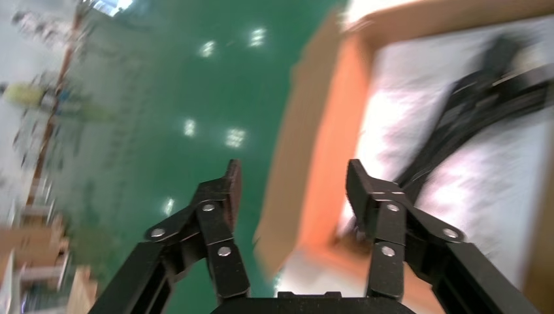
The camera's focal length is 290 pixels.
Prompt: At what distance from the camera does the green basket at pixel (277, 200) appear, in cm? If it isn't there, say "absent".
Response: absent

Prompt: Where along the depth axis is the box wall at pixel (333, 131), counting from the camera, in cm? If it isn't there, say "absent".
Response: Around 27.6 cm

